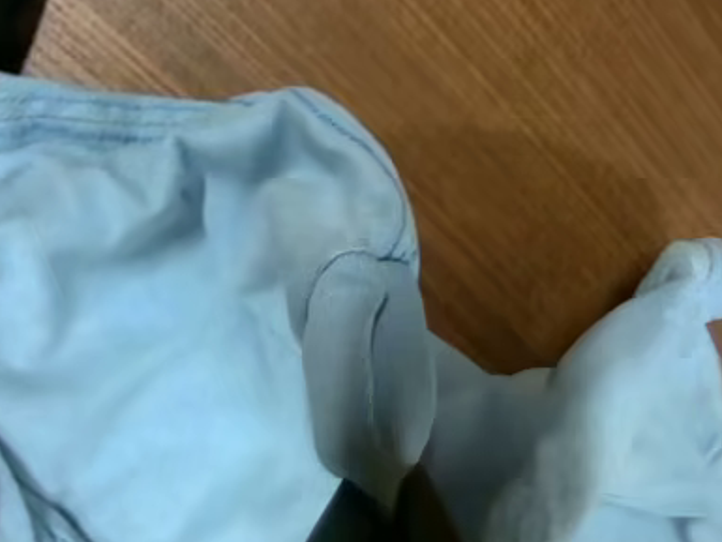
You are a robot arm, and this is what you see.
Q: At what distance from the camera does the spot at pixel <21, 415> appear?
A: about 176 mm
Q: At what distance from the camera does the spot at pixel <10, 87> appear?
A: about 162 mm
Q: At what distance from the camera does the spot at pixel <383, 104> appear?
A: about 190 mm
